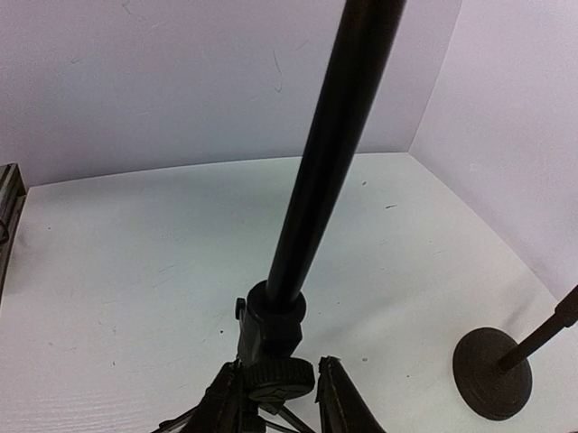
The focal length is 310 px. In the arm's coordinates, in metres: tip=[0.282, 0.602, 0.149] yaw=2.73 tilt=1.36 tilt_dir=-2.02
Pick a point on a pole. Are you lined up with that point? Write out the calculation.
Pole: at (366, 33)
Where the gripper would land if lowered vertically: (280, 375)
Gap right in the picture ≈ -0.002 m
Gap up in the picture ≈ 0.013 m
Picture right, in the arm's axes = (cos(yaw), sin(yaw)) = (cos(2.73), sin(2.73)) = (-0.916, 0.400)
Picture up, in the arm's axes = (-sin(yaw), cos(yaw)) = (-0.400, -0.916)
Move = gap right · picture right + gap up · picture up = -0.002 · (-0.916, 0.400) + 0.013 · (-0.400, -0.916) = (-0.003, -0.013) m
New position = tip + move = (0.282, 0.602) + (-0.003, -0.013) = (0.279, 0.589) m
Distance to move = √((-0.003)² + (-0.013)²) = 0.013 m
Lined up (within 0.02 m)? 0.013 < 0.02, so yes
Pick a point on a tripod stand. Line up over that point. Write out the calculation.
Tripod stand: at (264, 378)
Where the gripper would land if lowered vertically: (280, 375)
Gap right in the picture ≈ -0.007 m
Gap up in the picture ≈ -0.006 m
Picture right, in the arm's axes = (cos(yaw), sin(yaw)) = (cos(2.73), sin(2.73)) = (-0.916, 0.400)
Picture up, in the arm's axes = (-sin(yaw), cos(yaw)) = (-0.400, -0.916)
Move = gap right · picture right + gap up · picture up = -0.007 · (-0.916, 0.400) + (-0.006) · (-0.400, -0.916) = (0.009, 0.003) m
New position = tip + move = (0.282, 0.602) + (0.009, 0.003) = (0.291, 0.605) m
Distance to move = √(0.009² + 0.003²) = 0.009 m
Lined up before the move (within 0.02 m)? 0.009 < 0.02, so yes
